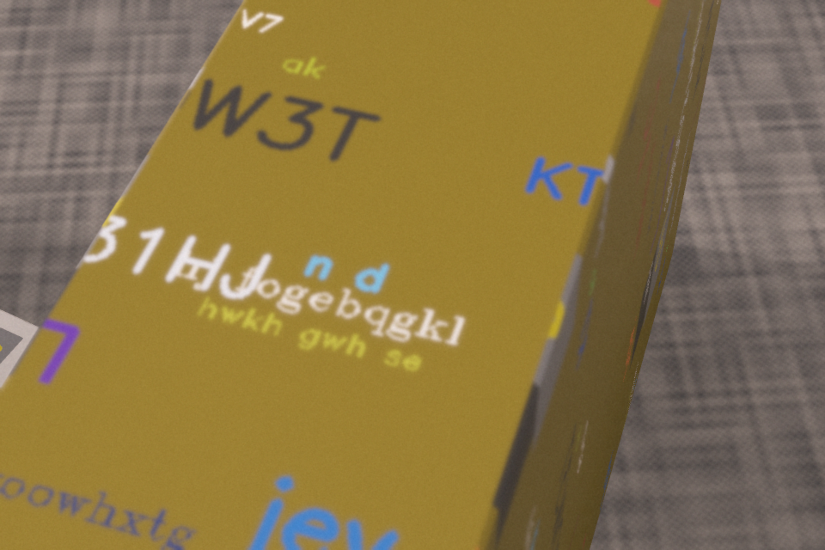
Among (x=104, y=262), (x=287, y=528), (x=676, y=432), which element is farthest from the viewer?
(x=676, y=432)

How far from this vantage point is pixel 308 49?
0.692ft

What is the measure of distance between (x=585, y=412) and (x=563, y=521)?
2.2cm

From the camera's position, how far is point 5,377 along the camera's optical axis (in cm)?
38.0

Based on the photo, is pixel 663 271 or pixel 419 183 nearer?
pixel 419 183

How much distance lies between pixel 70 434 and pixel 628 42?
0.096 metres

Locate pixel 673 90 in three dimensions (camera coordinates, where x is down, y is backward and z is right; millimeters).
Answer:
(-34, -277, 48)

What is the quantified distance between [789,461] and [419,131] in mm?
231

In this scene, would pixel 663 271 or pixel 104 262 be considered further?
pixel 663 271

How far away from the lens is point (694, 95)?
35.6 centimetres

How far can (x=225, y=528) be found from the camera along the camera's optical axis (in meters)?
0.160

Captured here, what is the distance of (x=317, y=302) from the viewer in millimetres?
180

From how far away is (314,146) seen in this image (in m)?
0.198

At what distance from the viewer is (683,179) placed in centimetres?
40.1

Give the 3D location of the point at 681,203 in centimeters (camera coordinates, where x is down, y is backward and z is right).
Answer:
(-2.0, -42.0, 7.5)

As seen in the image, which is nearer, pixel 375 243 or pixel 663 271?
pixel 375 243

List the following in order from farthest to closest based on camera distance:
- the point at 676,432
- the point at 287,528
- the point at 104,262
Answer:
1. the point at 676,432
2. the point at 104,262
3. the point at 287,528

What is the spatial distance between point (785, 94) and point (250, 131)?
1.076 feet

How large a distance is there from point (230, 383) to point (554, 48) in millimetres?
72

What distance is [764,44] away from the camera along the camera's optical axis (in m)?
0.508

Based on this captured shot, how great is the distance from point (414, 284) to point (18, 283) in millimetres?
281

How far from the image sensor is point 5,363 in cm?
38.3

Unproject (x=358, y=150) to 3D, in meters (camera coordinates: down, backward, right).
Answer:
(-0.016, -0.197, -0.007)
